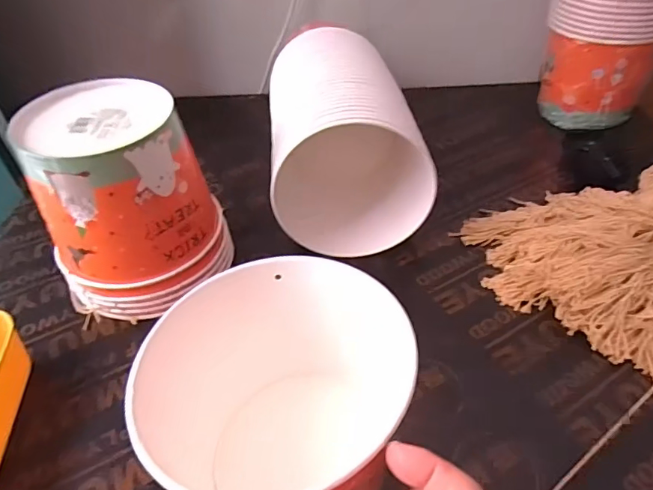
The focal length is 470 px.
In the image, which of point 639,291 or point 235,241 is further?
point 235,241

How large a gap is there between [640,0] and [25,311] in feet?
2.617

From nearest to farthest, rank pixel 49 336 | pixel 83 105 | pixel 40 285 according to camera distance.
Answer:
1. pixel 83 105
2. pixel 49 336
3. pixel 40 285

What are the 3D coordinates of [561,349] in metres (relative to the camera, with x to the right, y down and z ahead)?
(0.214, 0.095, 0.415)

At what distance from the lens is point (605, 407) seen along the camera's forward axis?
37.0 cm

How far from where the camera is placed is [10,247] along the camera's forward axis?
58.8 centimetres

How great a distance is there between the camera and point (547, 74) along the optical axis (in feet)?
2.282

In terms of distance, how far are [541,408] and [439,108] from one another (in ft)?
1.772

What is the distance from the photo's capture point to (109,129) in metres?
0.417

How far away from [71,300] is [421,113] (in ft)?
1.833

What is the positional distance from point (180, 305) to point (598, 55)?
0.632m

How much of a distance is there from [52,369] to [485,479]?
389 mm

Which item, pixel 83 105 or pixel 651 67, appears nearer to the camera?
pixel 83 105

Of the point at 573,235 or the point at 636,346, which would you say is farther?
the point at 573,235

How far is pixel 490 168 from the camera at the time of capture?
0.639 metres

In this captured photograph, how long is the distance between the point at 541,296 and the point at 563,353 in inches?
2.39

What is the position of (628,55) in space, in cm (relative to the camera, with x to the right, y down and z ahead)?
(40.5, -25.4, 60.6)

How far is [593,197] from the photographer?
0.506 metres

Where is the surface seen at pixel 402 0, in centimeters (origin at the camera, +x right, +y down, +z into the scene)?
(13.0, -41.7, 79.4)

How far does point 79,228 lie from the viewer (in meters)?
0.410

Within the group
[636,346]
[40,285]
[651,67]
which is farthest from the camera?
[651,67]

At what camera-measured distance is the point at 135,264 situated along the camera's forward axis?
1.430 feet

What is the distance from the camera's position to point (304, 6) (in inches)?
30.32
